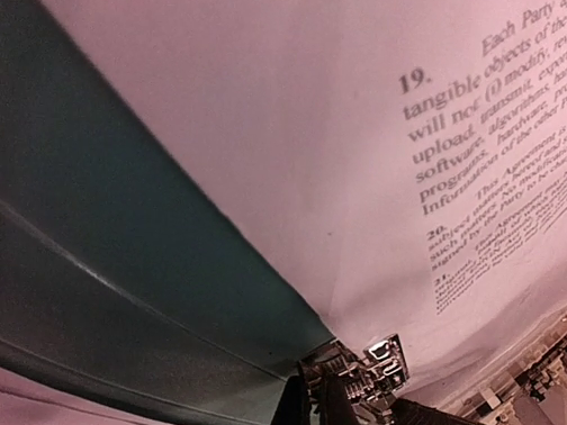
### Taking depth into account, what's the distance between the surface at x=289, y=297 and the metal clip near x=378, y=370? Measure in m. Just the number.
0.057

### Taking depth into account, what's the distance between the folder near x=116, y=227 and the surface at x=521, y=169? Measure in m. Just the number.
0.076

### Taking depth into account, what's the distance between the sheet near x=284, y=91 and the surface at x=452, y=165? Measure in m. Just the number.
0.035

